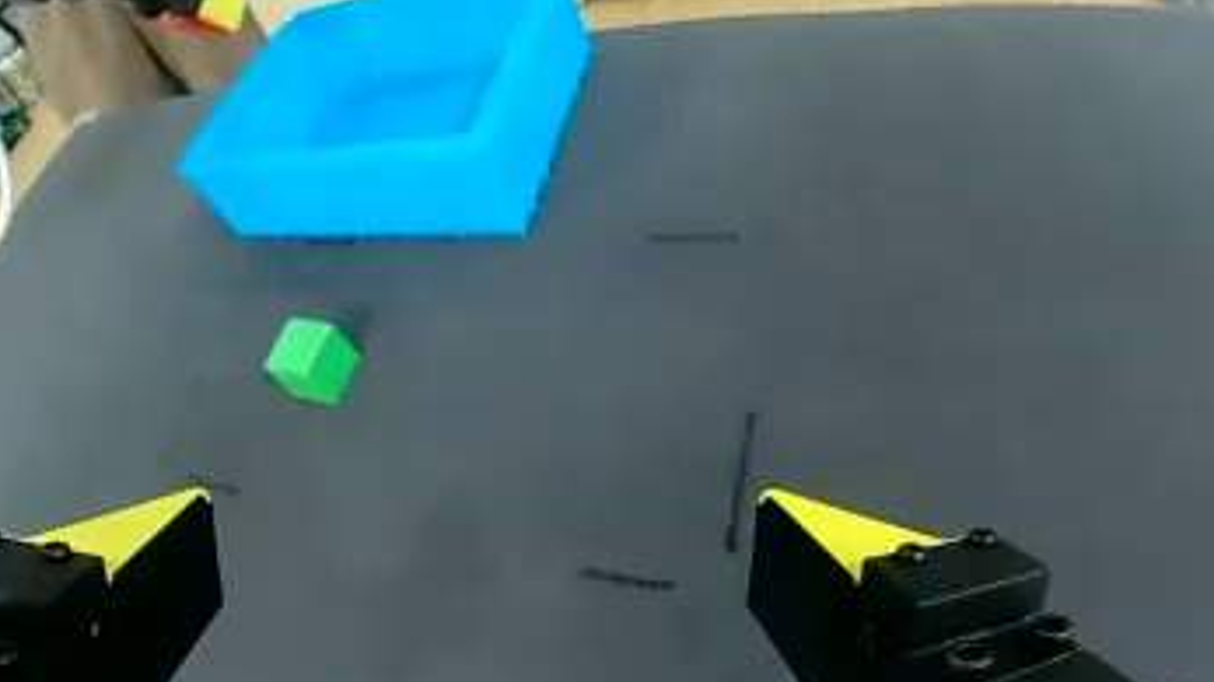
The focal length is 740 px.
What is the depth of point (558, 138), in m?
0.423
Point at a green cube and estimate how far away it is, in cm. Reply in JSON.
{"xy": [313, 354], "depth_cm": 35.1}
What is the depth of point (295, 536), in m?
0.319
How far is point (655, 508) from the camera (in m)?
0.267
